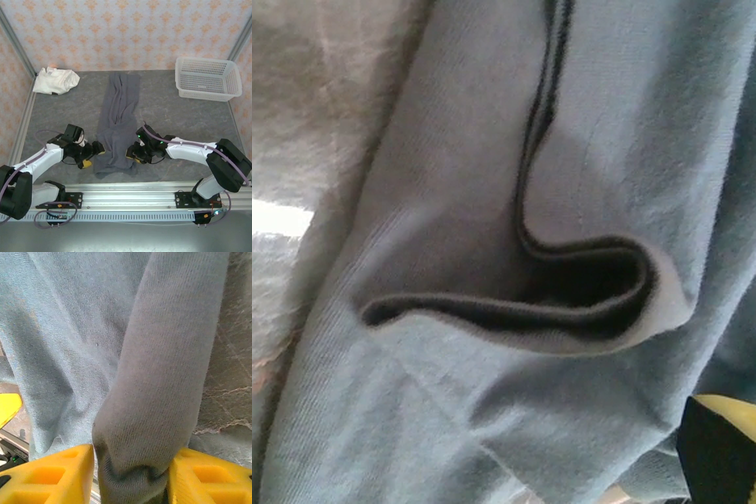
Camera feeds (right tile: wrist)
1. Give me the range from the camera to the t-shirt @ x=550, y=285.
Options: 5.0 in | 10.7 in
5.0 in
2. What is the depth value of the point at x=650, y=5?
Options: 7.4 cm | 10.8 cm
10.8 cm
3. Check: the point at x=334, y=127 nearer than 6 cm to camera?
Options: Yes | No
No
